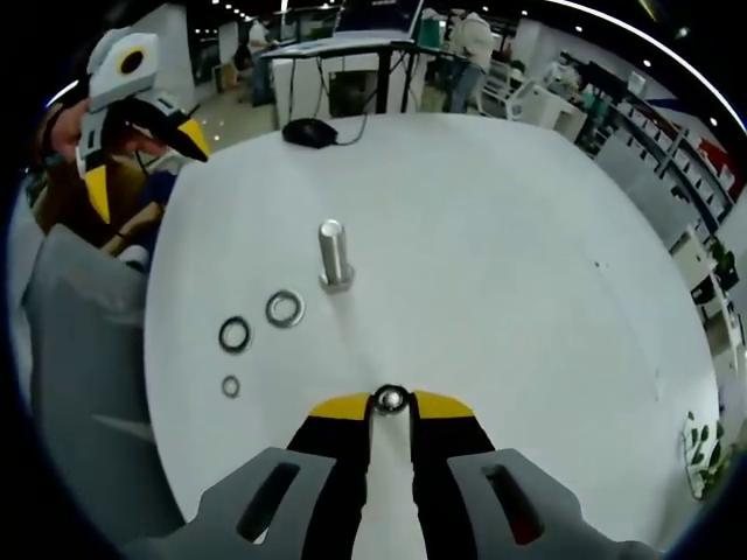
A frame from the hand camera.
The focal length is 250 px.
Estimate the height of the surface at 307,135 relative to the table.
19 mm
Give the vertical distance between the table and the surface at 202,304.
0 mm
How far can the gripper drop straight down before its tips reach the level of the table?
57 mm
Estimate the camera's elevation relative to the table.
195 mm
